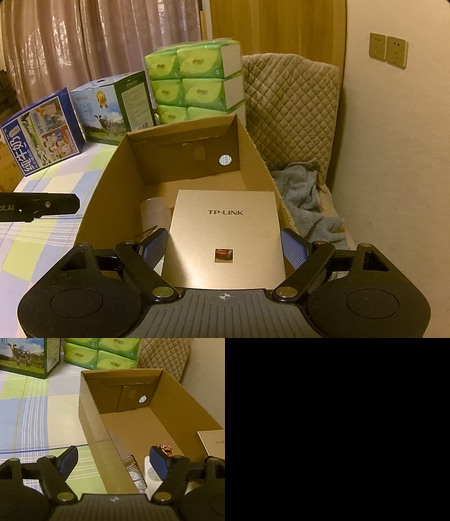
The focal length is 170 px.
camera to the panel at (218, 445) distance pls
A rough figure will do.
Approx. 21 cm
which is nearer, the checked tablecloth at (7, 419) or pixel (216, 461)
Pixel (216, 461)
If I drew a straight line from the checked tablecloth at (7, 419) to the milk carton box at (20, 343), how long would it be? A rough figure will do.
Approx. 23 cm
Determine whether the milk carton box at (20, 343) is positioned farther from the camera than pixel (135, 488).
Yes
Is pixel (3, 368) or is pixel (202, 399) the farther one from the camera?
Pixel (202, 399)
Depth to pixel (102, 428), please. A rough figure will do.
Approx. 23 cm
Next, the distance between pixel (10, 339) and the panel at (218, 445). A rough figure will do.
Approx. 57 cm
